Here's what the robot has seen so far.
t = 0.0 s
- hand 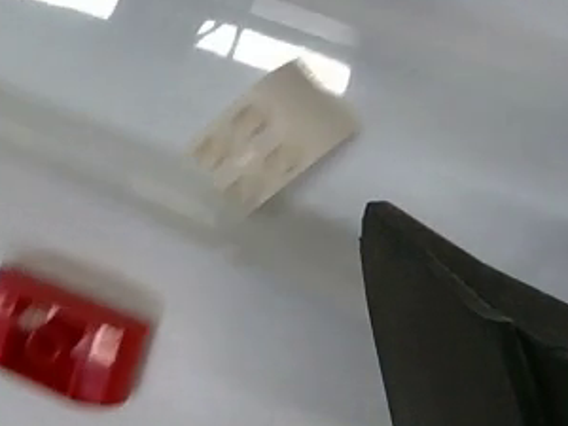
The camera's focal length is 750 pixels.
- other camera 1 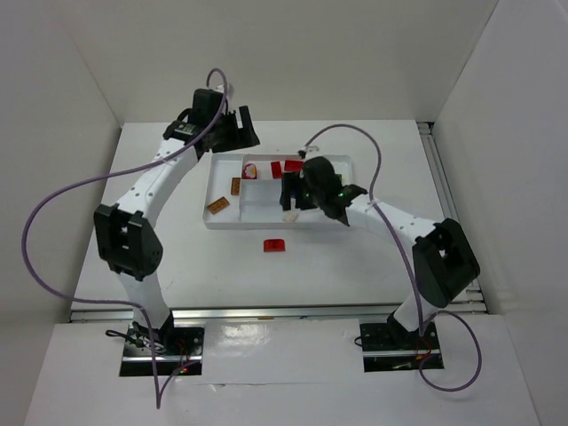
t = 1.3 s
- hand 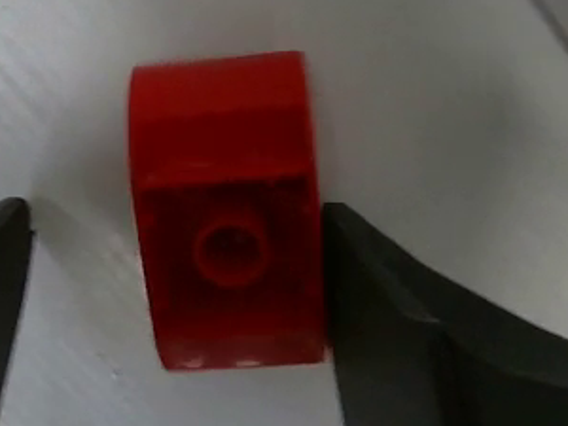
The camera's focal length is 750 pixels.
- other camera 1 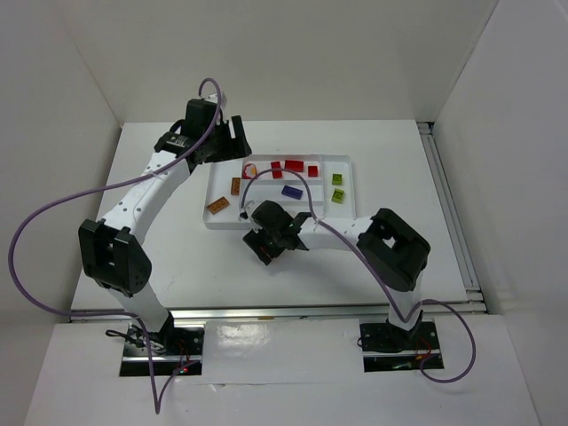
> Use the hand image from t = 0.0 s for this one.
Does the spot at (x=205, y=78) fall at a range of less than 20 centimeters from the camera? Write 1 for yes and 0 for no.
0
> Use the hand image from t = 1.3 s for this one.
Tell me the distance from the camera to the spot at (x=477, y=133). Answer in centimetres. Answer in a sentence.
The spot at (x=477, y=133) sits 14.5 centimeters from the camera.
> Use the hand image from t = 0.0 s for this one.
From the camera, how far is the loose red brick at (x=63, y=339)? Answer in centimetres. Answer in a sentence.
The distance from the camera to the loose red brick at (x=63, y=339) is 26.8 centimeters.
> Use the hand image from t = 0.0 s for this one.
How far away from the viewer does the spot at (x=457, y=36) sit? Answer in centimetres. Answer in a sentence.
The distance from the camera to the spot at (x=457, y=36) comes out to 24.3 centimeters.
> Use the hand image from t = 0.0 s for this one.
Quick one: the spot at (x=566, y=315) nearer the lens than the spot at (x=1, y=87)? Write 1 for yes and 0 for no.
1
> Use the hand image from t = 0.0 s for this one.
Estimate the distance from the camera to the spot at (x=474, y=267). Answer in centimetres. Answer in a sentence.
The distance between the lens and the spot at (x=474, y=267) is 11.1 centimeters.
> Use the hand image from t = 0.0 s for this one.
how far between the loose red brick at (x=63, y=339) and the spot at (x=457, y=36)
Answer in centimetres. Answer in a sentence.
Measured point to point, the loose red brick at (x=63, y=339) and the spot at (x=457, y=36) are 17.2 centimeters apart.
